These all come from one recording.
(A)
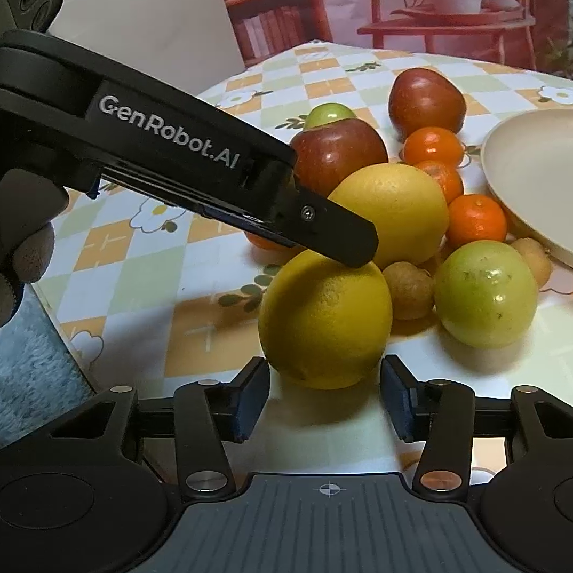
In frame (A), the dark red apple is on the right.
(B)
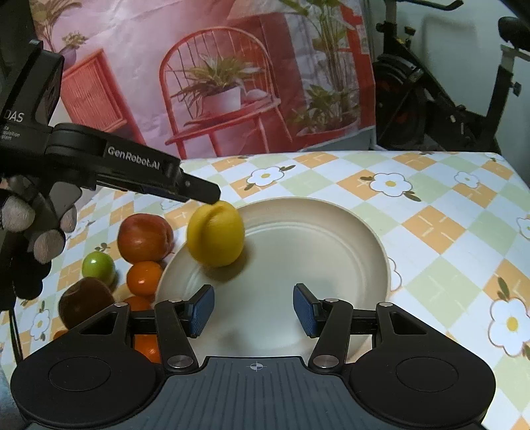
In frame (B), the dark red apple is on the left.
